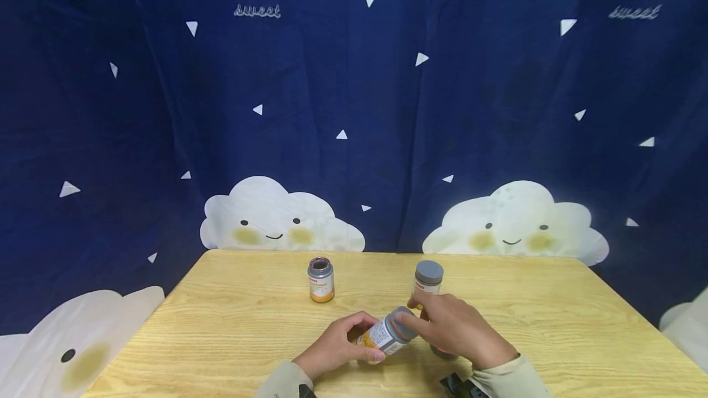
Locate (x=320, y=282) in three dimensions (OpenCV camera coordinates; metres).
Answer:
(-0.062, 0.188, 0.534)

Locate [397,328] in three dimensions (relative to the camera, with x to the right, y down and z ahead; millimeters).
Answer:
(70, 218, 399)

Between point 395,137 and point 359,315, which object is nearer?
point 359,315

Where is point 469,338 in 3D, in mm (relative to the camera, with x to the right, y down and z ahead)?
(134, 177, 301)

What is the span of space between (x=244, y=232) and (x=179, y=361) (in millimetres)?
317

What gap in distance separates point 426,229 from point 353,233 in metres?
0.182

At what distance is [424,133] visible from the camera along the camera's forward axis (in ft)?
1.748

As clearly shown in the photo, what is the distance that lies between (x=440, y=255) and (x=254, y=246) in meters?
0.501

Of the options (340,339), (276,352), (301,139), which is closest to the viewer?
(340,339)

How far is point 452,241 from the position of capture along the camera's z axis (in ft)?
2.224

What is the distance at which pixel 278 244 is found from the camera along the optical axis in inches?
28.00

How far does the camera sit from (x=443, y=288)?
60.4 centimetres

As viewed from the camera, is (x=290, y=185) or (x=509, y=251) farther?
(x=509, y=251)

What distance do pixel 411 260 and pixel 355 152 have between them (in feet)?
1.129

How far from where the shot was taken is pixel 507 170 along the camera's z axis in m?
0.574

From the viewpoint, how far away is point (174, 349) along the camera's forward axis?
1.555ft

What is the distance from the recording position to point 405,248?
69.0cm

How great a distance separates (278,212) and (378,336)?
0.388 metres

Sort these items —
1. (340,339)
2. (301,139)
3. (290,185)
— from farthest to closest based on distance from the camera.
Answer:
(290,185), (301,139), (340,339)

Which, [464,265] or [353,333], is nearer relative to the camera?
[353,333]

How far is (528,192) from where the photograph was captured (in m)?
0.602

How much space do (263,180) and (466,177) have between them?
0.460 meters

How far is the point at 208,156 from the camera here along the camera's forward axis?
586 mm
